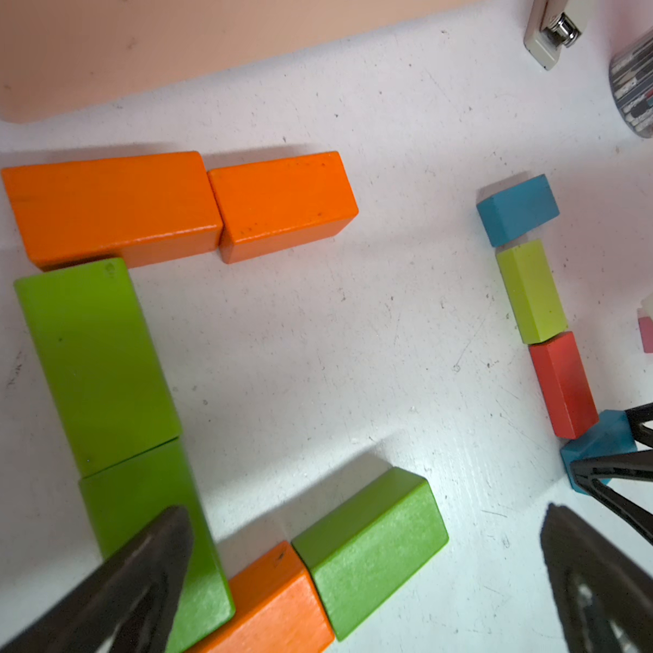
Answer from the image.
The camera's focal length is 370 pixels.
1. To point the jaws dead-on at the blue block seen at (522, 207), how much should they move horizontally and vertically in the gripper's frame, in meters? Round it.
right: 0.10 m, then up: 0.04 m
2. how far do the fingers have to go forward to get to the orange block seen at (134, 207)
Use meters. Round it.
around 0.06 m
3. How would you describe where the green block seen at (377, 538) is, relative to the fingers, on all three gripper axes, in meters? Round it.
right: 0.01 m, then down: 0.05 m, then forward: 0.03 m
